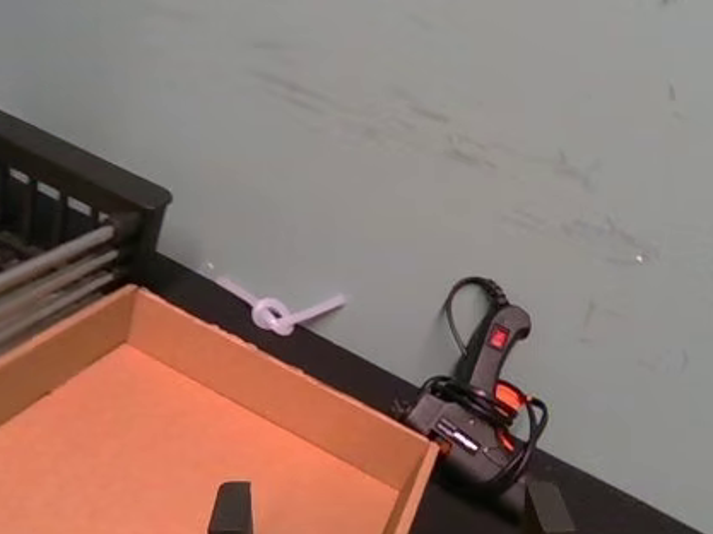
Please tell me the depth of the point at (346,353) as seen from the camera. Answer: ~48.0 centimeters
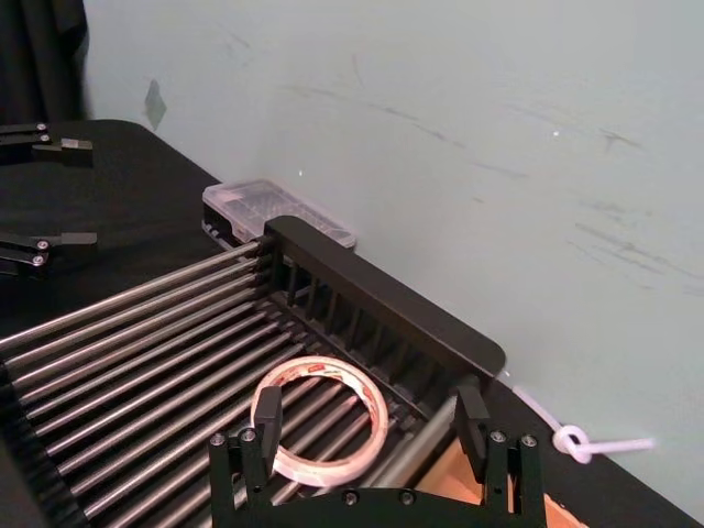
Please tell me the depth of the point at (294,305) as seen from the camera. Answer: ~38.1 centimeters
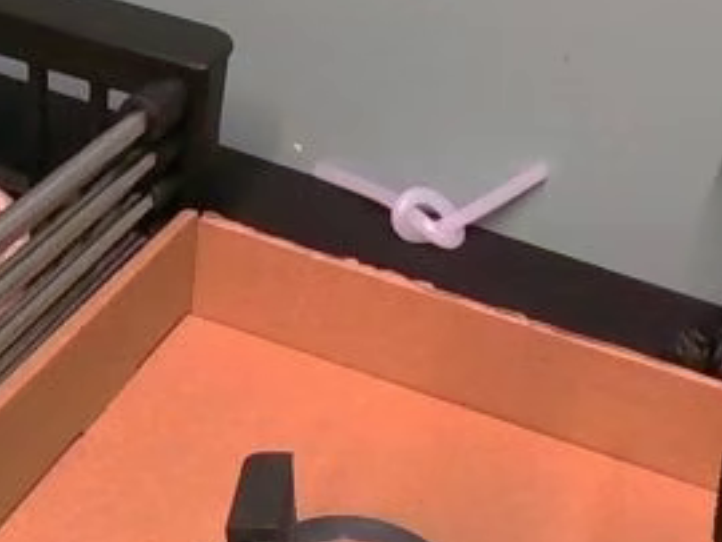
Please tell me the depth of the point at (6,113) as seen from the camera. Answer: ~38.0 centimeters
